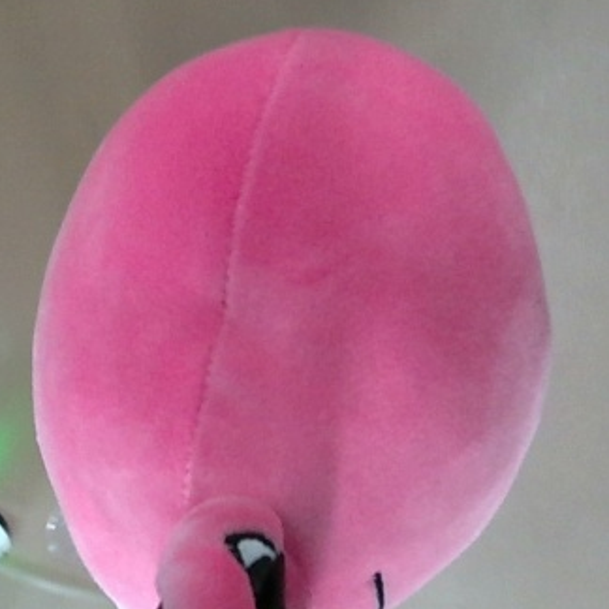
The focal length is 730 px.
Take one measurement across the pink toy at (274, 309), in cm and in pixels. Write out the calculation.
True span ≈ 13.6 cm
Endpoints: (182, 67), (389, 608)
Apparent span = √((389 - 182)² + (608 - 67)²) = 579 px
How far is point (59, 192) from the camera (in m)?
0.581
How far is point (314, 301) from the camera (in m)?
0.150
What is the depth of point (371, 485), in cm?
15.1
